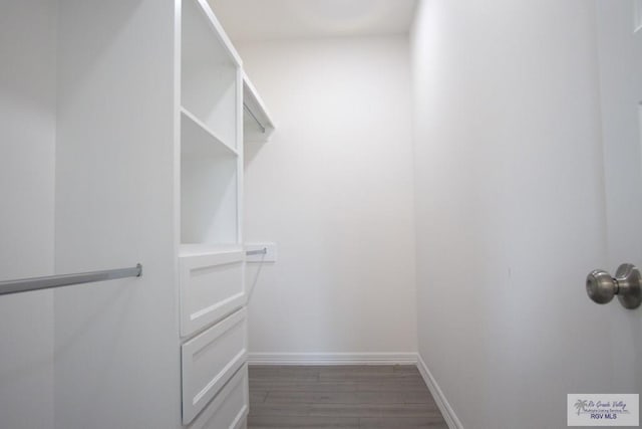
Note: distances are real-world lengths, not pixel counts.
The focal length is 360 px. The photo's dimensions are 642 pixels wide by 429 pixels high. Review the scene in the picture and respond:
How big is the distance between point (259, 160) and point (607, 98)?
2365mm

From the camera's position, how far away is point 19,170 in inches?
40.5

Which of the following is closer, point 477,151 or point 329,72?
point 477,151

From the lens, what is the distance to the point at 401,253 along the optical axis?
2629 millimetres

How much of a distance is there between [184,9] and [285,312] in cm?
203

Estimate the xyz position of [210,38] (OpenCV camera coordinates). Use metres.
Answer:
(-0.45, -0.72, 1.45)

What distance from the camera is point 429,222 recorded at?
2129mm

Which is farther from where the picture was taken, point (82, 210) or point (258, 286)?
point (258, 286)

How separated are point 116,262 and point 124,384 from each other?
1.22 ft

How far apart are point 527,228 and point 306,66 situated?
223 centimetres

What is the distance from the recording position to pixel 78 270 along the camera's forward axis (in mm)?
1115

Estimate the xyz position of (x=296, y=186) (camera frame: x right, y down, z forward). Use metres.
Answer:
(-0.19, -0.21, 2.70)

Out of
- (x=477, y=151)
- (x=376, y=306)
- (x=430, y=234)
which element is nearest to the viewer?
(x=477, y=151)

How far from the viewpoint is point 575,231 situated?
77cm

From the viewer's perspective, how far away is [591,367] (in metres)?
0.72

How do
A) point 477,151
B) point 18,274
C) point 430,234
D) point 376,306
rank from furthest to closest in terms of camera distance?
point 376,306, point 430,234, point 477,151, point 18,274

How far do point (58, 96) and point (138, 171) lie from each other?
37 cm

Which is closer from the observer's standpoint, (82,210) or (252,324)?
(82,210)

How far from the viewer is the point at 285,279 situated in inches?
105

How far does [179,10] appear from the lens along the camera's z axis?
1146mm

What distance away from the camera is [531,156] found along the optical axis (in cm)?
94

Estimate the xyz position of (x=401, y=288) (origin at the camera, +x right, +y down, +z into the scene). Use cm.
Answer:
(60, 55, 262)

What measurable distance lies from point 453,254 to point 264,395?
1.39m
